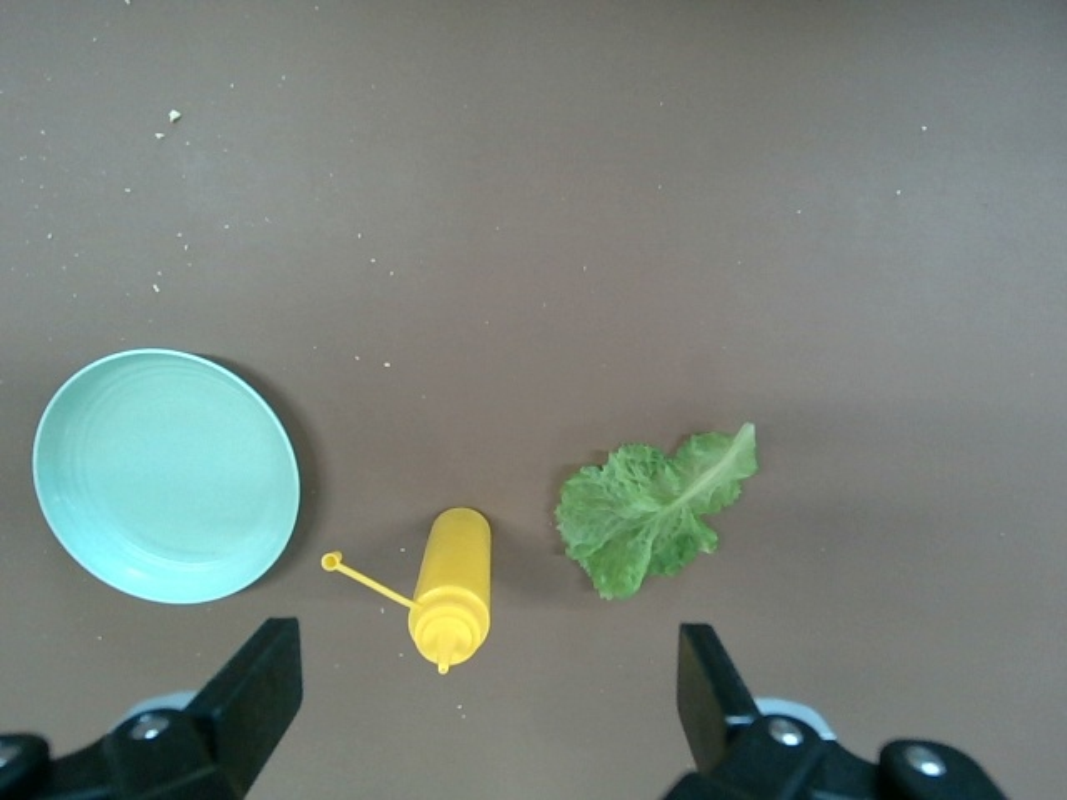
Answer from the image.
From the camera's view, which of the two is not the leftmost: the green lettuce leaf at pixel <631, 512> or the yellow squeeze bottle at pixel <450, 607>?
Answer:
the green lettuce leaf
A curtain drawn sideways across the camera's view hides the yellow squeeze bottle at pixel <450, 607> sooner than the green lettuce leaf at pixel <631, 512>. Was it drawn from the left or right?
Answer:
left
